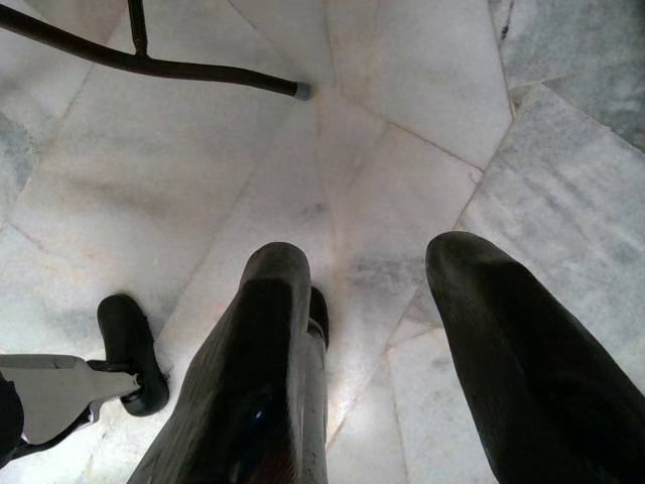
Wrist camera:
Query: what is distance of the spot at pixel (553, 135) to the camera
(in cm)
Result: 62.8
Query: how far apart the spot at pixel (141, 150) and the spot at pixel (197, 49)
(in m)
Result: 0.186
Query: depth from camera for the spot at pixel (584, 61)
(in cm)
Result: 62.9
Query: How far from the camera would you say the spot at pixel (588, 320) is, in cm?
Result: 62.2
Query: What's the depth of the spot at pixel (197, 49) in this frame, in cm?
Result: 65.1
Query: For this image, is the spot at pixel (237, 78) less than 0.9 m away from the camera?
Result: Yes
